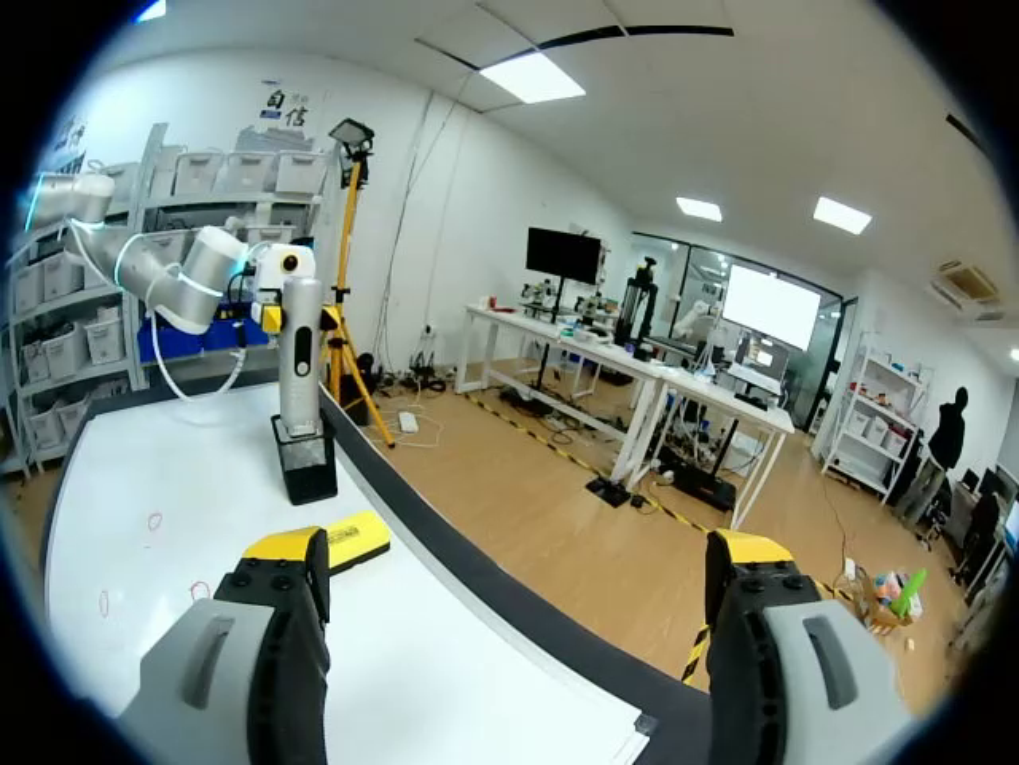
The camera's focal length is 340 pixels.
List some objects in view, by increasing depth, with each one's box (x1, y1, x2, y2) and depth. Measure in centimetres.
1. white storage bin: [275, 151, 326, 194], 120.6 cm
2. white storage bin: [245, 226, 296, 244], 128.5 cm
3. large white screen: [723, 265, 820, 349], 149.2 cm
4. yellow tripod: [328, 159, 395, 448], 179.5 cm
5. black monitor: [525, 228, 600, 284], 236.3 cm

